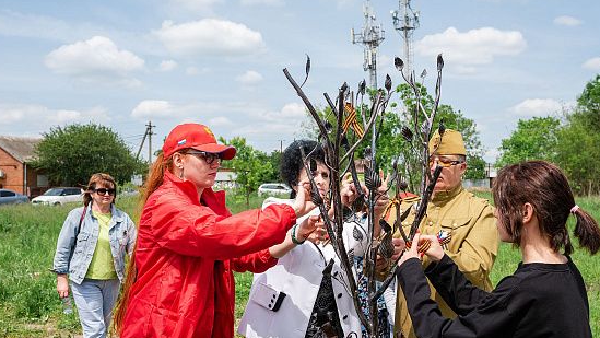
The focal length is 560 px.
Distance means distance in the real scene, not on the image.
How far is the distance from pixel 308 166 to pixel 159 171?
1.01 meters

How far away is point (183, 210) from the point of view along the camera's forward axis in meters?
2.15

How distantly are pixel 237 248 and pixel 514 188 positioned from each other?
98cm

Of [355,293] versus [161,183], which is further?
[161,183]

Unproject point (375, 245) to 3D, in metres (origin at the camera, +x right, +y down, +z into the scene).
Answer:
(0.23, 0.23, 1.72)

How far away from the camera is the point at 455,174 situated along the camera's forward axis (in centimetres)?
263

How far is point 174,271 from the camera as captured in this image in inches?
89.0

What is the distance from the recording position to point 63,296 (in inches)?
197

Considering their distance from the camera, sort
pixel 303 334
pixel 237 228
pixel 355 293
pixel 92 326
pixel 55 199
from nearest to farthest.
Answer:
pixel 355 293, pixel 237 228, pixel 303 334, pixel 92 326, pixel 55 199

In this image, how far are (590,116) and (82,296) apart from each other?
4619cm

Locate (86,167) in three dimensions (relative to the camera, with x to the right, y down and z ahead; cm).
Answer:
(-1511, -7, 4045)

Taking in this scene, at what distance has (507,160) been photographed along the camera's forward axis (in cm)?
3616

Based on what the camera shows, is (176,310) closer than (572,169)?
Yes

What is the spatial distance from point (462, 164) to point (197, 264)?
1.32 meters

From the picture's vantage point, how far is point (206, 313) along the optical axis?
2.29m

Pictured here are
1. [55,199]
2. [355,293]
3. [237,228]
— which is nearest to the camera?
[355,293]

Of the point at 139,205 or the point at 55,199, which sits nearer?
the point at 139,205

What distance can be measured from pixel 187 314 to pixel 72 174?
4149 cm

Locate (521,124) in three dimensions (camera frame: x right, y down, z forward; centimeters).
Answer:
(1722, -348, 4312)

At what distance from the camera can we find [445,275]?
195cm

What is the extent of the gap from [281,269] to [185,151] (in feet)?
2.37

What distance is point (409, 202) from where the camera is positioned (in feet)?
7.89

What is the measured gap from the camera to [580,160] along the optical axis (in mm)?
32676
